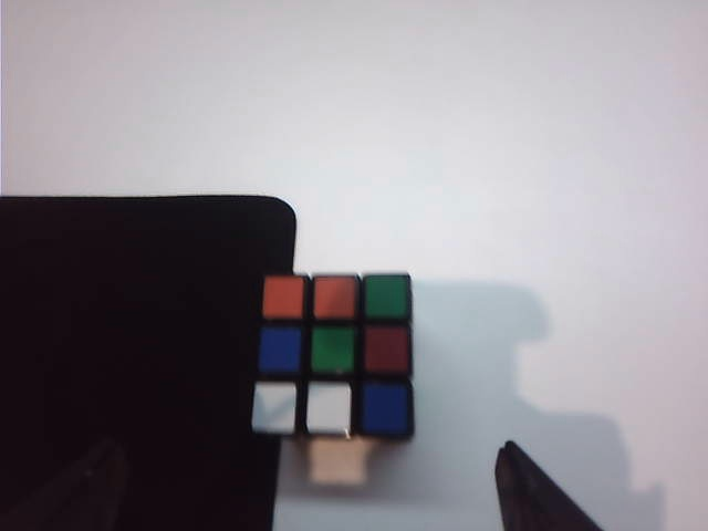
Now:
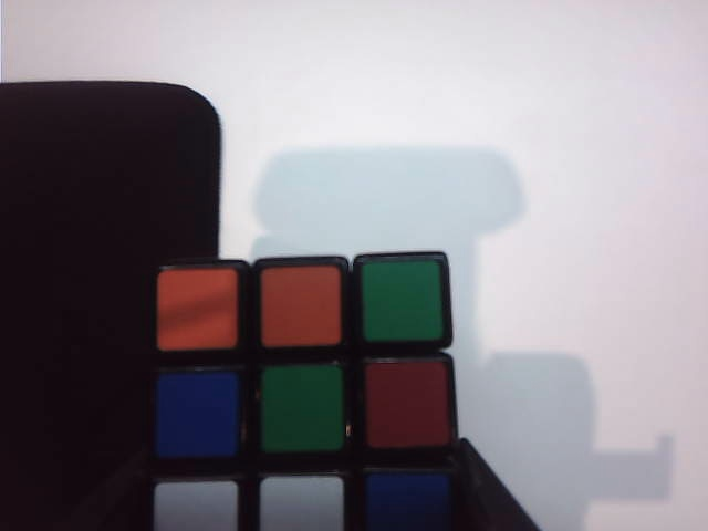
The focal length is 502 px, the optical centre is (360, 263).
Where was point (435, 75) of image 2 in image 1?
[429, 186]
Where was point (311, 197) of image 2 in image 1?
[348, 262]
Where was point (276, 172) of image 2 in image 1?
[326, 246]
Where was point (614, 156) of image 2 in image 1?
[550, 235]
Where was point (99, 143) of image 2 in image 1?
[218, 229]
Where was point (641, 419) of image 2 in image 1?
[580, 416]
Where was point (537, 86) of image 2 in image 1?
[496, 192]
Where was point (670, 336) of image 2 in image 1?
[598, 357]
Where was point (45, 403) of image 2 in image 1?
[171, 394]
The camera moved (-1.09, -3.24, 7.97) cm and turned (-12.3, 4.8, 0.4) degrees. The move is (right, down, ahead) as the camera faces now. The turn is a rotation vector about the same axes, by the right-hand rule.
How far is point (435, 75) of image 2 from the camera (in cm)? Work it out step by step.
Same point in image 1: (429, 186)
Lens distortion: small
With the camera's turn undone = (429, 186) rotated by (12.3, -4.8, -0.4) degrees = (388, 71)
Disparity in x = 388 - 435 = -47 px
Pixels from centre = 388 - 360 = 28 px
Depth = (focal length * move right - pixels from centre * move ahead) / disparity = (502 * (-1.09) - 28 * 7.97) / (-47) = (-547.18 - 223.16) / (-47) = -770.34 / (-47) = 16.4 cm
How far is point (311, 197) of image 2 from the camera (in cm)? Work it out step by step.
Same point in image 1: (348, 262)
Lens distortion: small
With the camera's turn undone = (348, 262) rotated by (12.3, -4.8, -0.4) degrees = (304, 152)
Disparity in y = 152 - 197 = -45 px
Pixels from centre = 152 - 263 = -111 px
Depth = (focal length * move down - pixels from centre * move ahead) / disparity = (502 * (-3.24) - (-111) * 7.97) / (-45) = (-1626.48 - (-884.67)) / (-45) = -741.81 / (-45) = 16.5 cm
